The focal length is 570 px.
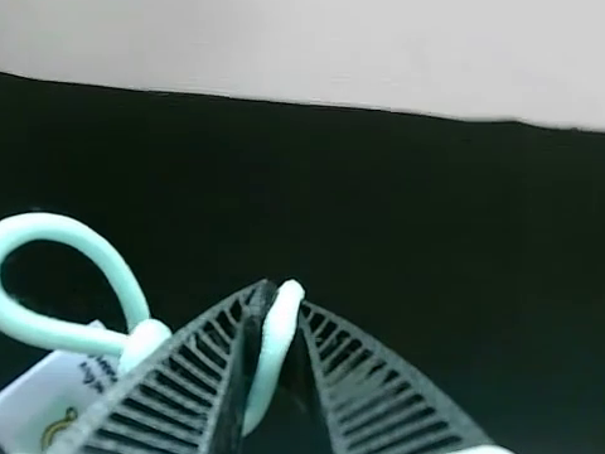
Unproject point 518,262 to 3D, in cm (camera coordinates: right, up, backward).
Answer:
(14.8, -2.4, -39.1)

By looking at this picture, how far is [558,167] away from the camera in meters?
0.424

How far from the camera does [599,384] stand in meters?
0.353

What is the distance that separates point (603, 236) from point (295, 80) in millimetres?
248

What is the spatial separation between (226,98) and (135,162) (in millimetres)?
86

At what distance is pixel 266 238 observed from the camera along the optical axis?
39.9 cm

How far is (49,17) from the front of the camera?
39.4 cm

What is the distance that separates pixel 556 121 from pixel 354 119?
157 mm

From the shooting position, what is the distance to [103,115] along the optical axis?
0.451m

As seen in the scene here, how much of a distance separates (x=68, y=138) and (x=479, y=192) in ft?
1.033

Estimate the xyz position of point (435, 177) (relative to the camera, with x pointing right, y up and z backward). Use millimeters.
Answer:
(98, 37, -417)

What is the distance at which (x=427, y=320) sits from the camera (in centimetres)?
37.4

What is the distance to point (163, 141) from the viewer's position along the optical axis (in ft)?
1.436

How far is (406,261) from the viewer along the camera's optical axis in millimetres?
392
